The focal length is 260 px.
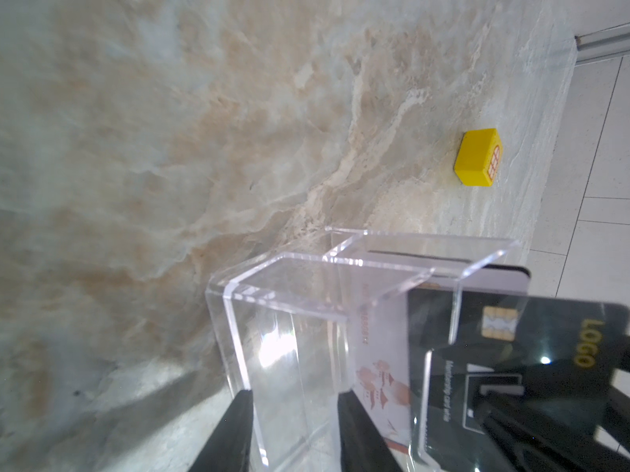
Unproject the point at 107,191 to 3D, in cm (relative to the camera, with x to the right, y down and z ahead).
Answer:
(-5.4, -1.1, 6.4)

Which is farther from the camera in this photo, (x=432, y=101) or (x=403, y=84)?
(x=432, y=101)

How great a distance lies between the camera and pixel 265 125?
9.4cm

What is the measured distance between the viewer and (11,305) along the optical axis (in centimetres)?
5.4

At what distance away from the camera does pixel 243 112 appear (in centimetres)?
8.7

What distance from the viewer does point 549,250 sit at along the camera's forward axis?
22.49 inches

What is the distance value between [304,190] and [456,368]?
0.092 meters

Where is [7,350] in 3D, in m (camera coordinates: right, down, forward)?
(-0.072, 0.025, 0.054)

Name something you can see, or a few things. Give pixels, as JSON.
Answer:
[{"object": "black plastic cards", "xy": [541, 339]}, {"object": "clear acrylic stand", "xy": [275, 311]}]

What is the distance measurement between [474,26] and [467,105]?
45mm

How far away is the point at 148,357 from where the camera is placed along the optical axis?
75mm

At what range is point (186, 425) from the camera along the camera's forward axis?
3.39 inches

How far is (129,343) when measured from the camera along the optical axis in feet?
0.235

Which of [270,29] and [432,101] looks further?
[432,101]

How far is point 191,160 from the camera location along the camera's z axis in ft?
0.255

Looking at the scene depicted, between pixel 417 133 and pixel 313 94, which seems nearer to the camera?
pixel 313 94

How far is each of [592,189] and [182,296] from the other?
0.725m

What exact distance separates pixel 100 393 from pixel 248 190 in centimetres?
7.1
